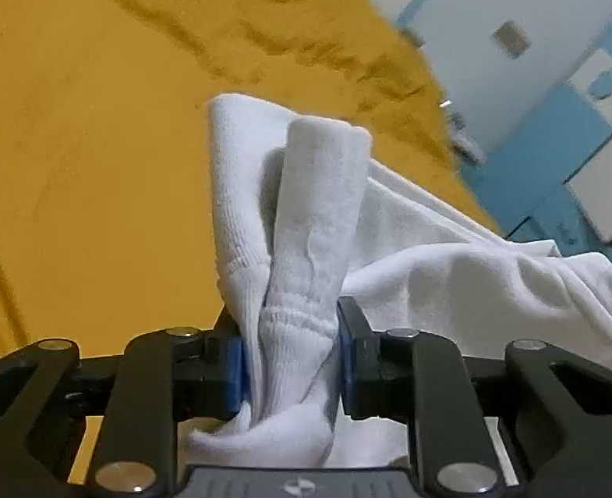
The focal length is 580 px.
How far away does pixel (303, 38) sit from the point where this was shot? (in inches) 48.6 in
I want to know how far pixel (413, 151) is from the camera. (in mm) 1322 mm
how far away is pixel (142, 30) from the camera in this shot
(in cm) 80.6 cm
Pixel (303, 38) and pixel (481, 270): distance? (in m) 1.158 m
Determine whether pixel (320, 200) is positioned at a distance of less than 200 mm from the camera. yes
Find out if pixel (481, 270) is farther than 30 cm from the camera no
